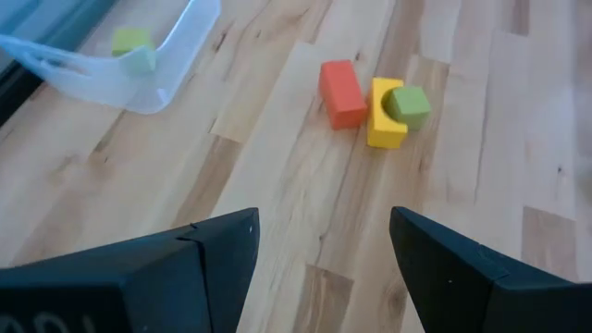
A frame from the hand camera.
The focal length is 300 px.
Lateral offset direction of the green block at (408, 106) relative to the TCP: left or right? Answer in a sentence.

To bring the tool in line with the green block at (408, 106), nudge it right.

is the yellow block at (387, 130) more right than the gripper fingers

Yes

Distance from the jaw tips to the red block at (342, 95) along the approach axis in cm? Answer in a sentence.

The remaining forward travel before the fingers are even with the red block at (342, 95) is 19.2 cm.

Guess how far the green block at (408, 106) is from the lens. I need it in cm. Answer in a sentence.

Looking through the camera, the green block at (408, 106) is about 27.7 cm away.

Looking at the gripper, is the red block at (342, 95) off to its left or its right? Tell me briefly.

The red block at (342, 95) lies to the gripper's right.

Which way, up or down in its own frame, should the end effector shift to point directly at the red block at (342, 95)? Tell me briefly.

The gripper should go up.

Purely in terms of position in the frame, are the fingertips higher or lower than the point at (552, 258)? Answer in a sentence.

The fingertips are higher in the frame.

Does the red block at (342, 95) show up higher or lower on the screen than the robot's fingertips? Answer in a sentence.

In the picture, the red block at (342, 95) appears higher than the robot's fingertips.

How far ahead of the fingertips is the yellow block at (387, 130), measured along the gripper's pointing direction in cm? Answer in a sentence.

In the pointing direction, the distance still to close between the jaws and the yellow block at (387, 130) is 16.8 cm.

